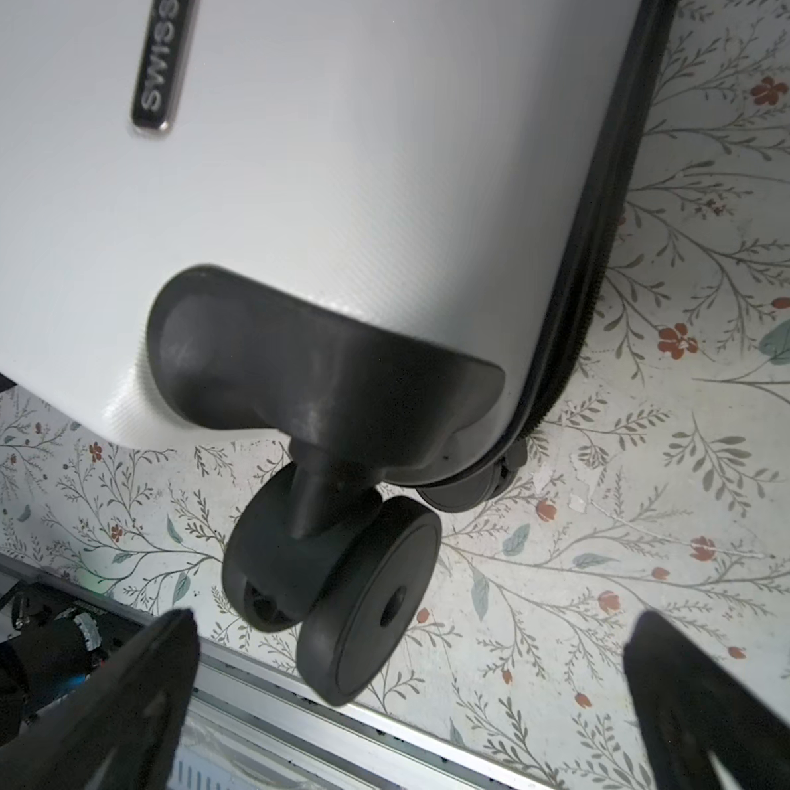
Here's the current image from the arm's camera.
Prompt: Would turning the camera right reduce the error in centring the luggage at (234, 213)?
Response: no

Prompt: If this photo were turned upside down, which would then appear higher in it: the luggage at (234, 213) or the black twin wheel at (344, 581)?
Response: the black twin wheel

